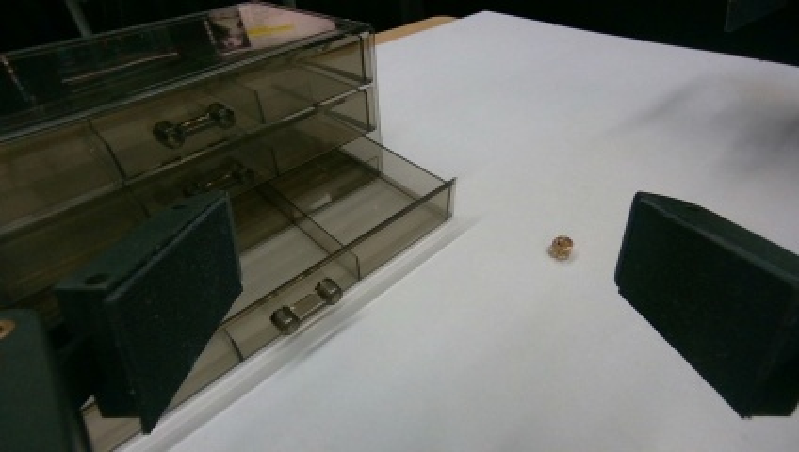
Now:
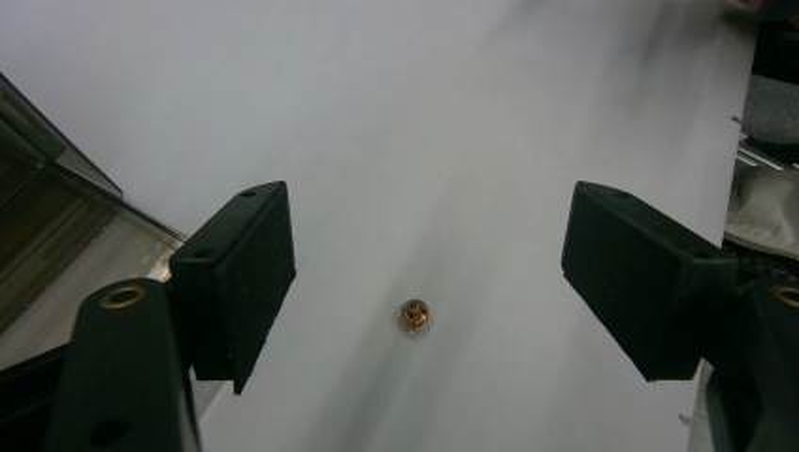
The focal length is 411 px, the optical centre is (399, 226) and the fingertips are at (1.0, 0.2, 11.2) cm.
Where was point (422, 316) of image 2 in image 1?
[568, 247]
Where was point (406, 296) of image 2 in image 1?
[557, 234]
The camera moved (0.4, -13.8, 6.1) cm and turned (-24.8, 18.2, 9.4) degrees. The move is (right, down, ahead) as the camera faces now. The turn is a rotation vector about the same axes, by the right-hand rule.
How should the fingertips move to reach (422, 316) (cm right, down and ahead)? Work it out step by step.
In image 1: (568, 247)
Lens distortion: small
With the camera's turn undone = (568, 247) rotated by (24.8, -18.2, -9.4) degrees = (422, 47)
Disparity in y = 47 - 316 = -269 px
Pixels from centre = 47 - 226 = -179 px
Depth = (focal length * move down - pixels from centre * move ahead) / disparity = (411 * (-13.8) - (-179) * 6.1) / (-269) = (-5671.8 - (-1091.9)) / (-269) = -4579.9 / (-269) = 17.0 cm
Right of the camera = (x - centre x) * depth / focal length = (422 - 399) * 17.0 / 411 = 1.0 cm
Down from the camera = (y - centre y) * depth / focal length = (316 - 226) * 17.0 / 411 = 3.7 cm
From the fingertips = (right, down, depth) - fingertips = (1.0, 3.7, 17.0) - (1.0, 0.2, 11.2) = (0.0, 3.5, 5.8) cm
Between the fingers? no
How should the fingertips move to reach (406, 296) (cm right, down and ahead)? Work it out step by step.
In image 1: (557, 234)
Lens distortion: small
With the camera's turn undone = (557, 234) rotated by (24.8, -18.2, -9.4) degrees = (410, 34)
Disparity in y = 34 - 296 = -262 px
Pixels from centre = 34 - 226 = -192 px
Depth = (focal length * move down - pixels from centre * move ahead) / disparity = (411 * (-13.8) - (-192) * 6.1) / (-262) = (-5671.8 - (-1171.2)) / (-262) = -4500.6 / (-262) = 17.2 cm
Right of the camera = (x - centre x) * depth / focal length = (406 - 399) * 17.2 / 411 = 0.3 cm
Down from the camera = (y - centre y) * depth / focal length = (296 - 226) * 17.2 / 411 = 2.9 cm
From the fingertips = (right, down, depth) - fingertips = (0.3, 2.9, 17.2) - (1.0, 0.2, 11.2) = (-0.7, 2.7, 6.0) cm
Between the fingers? no
